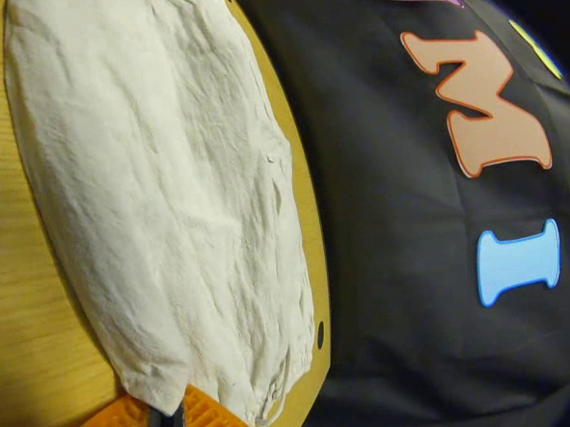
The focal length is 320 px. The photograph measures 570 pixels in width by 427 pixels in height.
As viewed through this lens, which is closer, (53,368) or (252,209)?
(53,368)

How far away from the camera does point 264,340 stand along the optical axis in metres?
0.189

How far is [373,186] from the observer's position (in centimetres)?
67.0

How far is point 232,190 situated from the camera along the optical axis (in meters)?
0.191

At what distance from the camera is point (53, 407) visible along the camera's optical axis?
61 mm

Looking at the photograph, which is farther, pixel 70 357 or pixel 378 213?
pixel 378 213

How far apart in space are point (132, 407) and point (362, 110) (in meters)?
0.732

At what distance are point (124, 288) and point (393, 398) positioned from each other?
30.29 inches

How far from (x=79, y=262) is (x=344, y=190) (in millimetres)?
647

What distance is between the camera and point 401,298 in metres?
0.632

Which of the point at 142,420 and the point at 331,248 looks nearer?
the point at 142,420

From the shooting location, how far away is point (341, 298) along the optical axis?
679 mm

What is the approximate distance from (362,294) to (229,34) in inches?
24.08

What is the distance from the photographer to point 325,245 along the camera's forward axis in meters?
0.702

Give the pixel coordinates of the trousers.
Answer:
(157, 170)

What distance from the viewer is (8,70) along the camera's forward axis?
0.229 ft

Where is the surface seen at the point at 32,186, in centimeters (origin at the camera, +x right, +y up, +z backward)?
(-8.2, 1.4, -7.8)

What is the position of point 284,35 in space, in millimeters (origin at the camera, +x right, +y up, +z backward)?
(56, 527, -707)
